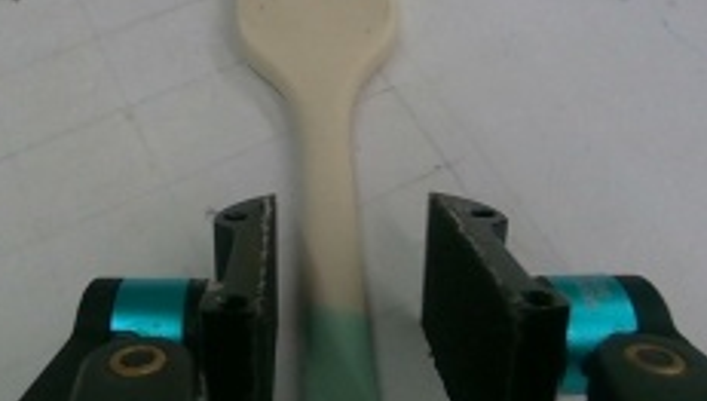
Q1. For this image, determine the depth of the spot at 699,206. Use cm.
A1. 12.4 cm

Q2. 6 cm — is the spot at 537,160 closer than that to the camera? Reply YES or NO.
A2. NO

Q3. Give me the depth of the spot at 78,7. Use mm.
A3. 137 mm

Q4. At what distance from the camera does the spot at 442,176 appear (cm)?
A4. 12.4 cm

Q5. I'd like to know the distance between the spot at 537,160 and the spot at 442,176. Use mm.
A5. 18 mm

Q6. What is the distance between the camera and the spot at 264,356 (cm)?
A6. 7.5 cm

